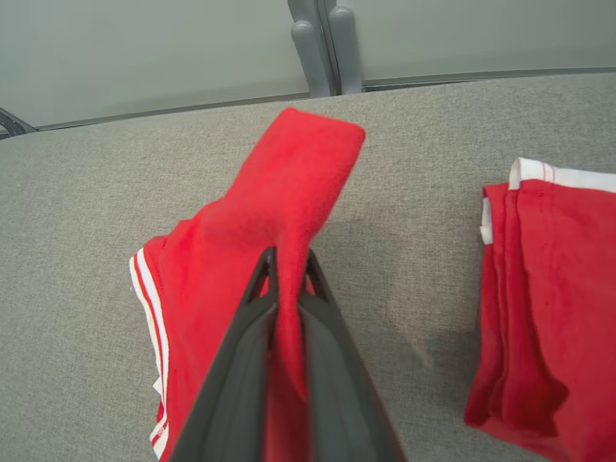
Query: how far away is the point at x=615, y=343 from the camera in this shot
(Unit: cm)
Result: 14.6 cm
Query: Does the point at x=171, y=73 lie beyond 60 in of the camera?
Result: no
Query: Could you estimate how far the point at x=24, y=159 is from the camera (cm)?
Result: 36.9 cm
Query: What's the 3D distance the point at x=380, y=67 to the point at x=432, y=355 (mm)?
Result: 538 mm
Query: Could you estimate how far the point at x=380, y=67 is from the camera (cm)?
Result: 58.3 cm
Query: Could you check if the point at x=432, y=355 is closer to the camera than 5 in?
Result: no
